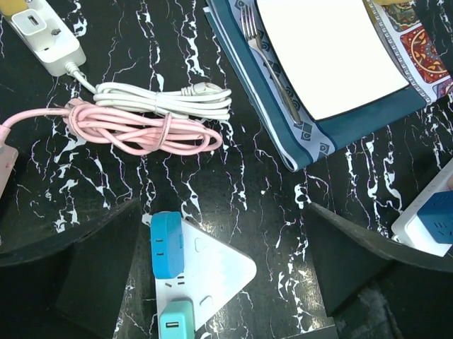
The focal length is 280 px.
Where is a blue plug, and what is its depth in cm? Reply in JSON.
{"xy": [167, 241], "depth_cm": 26.0}
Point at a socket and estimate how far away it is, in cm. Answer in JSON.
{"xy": [38, 25], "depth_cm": 30.5}
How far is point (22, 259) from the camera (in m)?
0.069
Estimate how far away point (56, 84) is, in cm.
34.5
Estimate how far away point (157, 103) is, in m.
0.338
